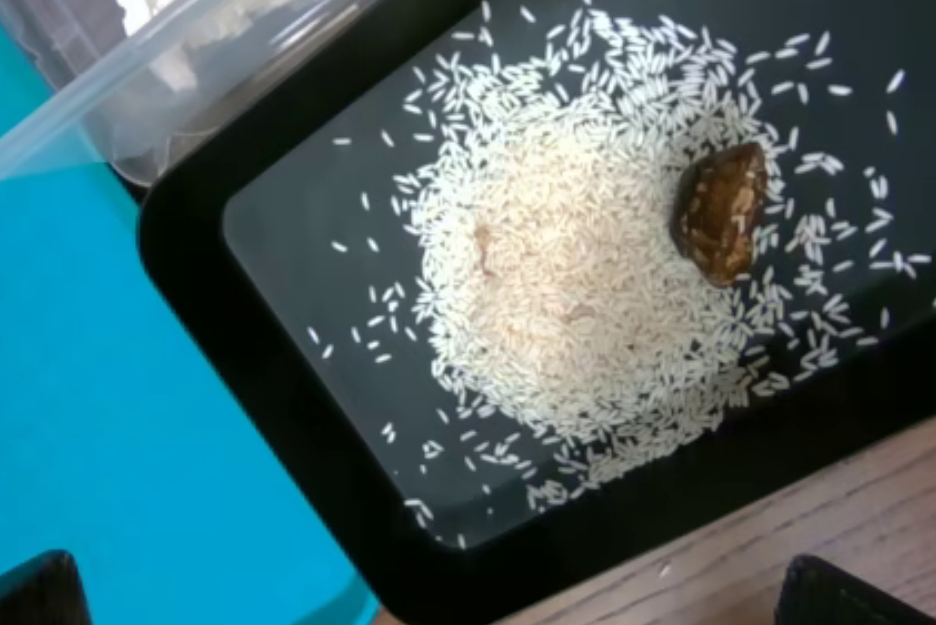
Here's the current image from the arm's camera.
What is the depth gap between the gripper fingertips and the black tray at (450, 588), along the approach direction only? No need to be exact. Reply in plain English. Answer: Only counting the approach direction, the black tray at (450, 588) is forward of the fingertip plane by 14 cm.
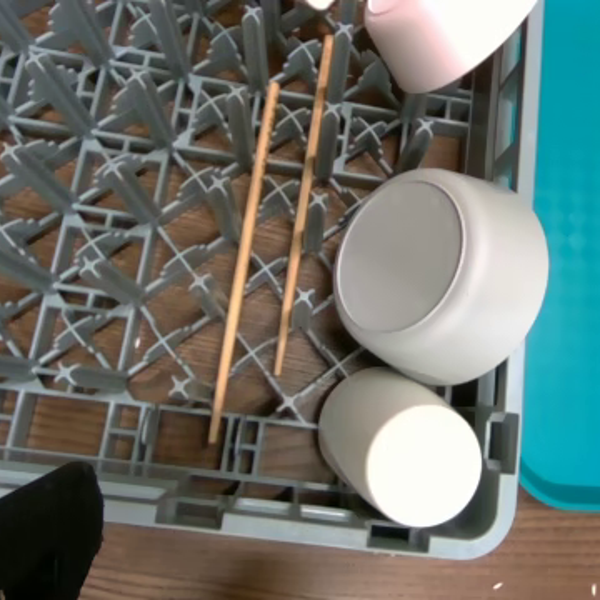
What is the depth gap between the gripper fingertips and the thin wooden chopstick at (274, 85), along the approach direction only? No need to be exact. Reply in plain English. Answer: Only counting the approach direction, the thin wooden chopstick at (274, 85) is forward of the fingertip plane by 32 cm.
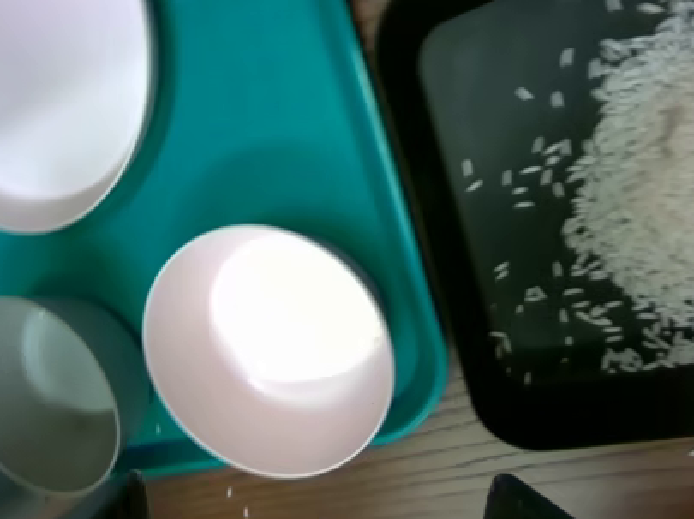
What is the depth gap between the gripper fingertips and the black tray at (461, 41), along the approach direction only? No need to be exact. Reply in plain English. Answer: Only counting the approach direction, the black tray is forward of the fingertip plane by 17 cm.
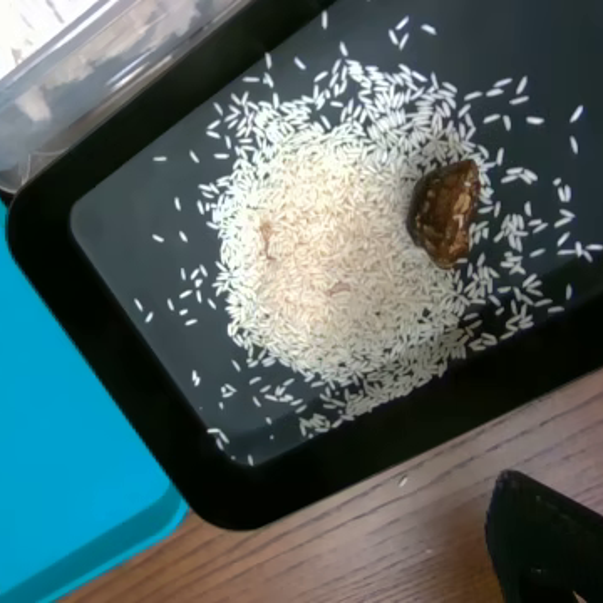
What is the depth gap between the gripper fingertips and the black tray at (242, 494), along the approach direction only? No need to be exact. Reply in plain English. Answer: Only counting the approach direction, the black tray at (242, 494) is forward of the fingertip plane by 14 cm.
